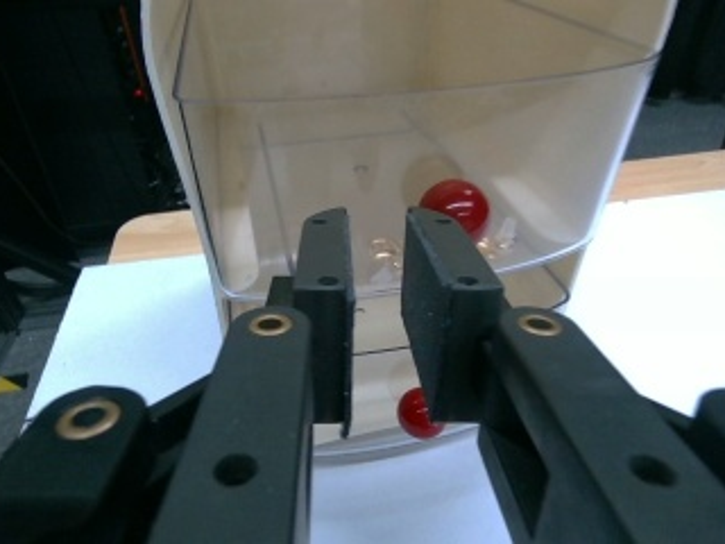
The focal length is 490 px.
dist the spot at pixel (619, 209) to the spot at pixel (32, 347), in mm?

The straight-line distance between the spot at pixel (619, 209) and the spot at pixel (32, 347) is 1307 mm.

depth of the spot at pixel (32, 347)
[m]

The depth of the spot at pixel (32, 347) is 1.177 m.

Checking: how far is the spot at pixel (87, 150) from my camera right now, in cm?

Looking through the camera, the spot at pixel (87, 150) is about 130.7 cm away.

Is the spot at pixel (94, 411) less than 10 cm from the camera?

yes

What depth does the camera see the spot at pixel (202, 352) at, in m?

The distance between the lens and the spot at pixel (202, 352) is 0.270 m.

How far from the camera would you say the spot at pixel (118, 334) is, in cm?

The spot at pixel (118, 334) is at a depth of 28.1 cm.

